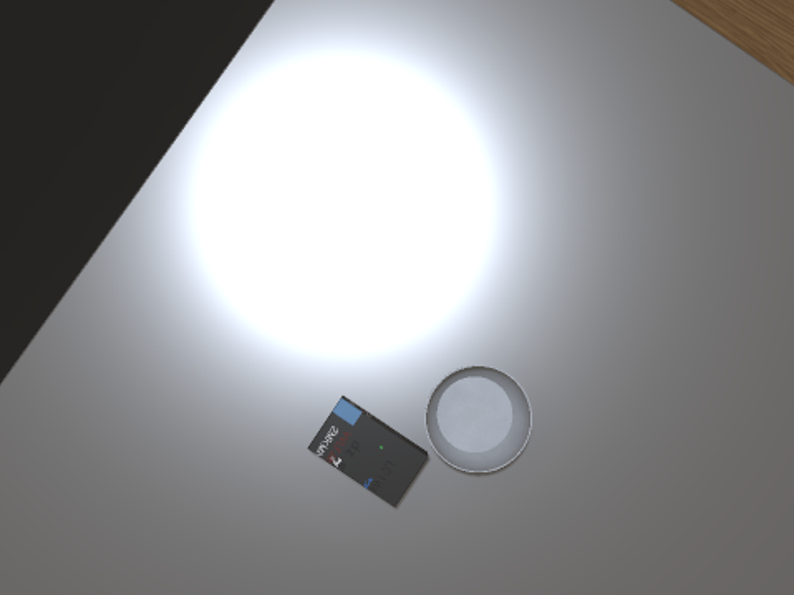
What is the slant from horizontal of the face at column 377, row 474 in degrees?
0°

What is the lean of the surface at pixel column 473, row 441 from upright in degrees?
90°

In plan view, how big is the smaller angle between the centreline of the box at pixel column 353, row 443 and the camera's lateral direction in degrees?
34°

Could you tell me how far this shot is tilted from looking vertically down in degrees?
1°

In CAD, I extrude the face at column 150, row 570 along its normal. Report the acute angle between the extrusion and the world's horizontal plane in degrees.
90°

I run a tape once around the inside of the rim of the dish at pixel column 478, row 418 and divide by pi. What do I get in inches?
4 inches

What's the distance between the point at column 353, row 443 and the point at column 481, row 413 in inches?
5 inches

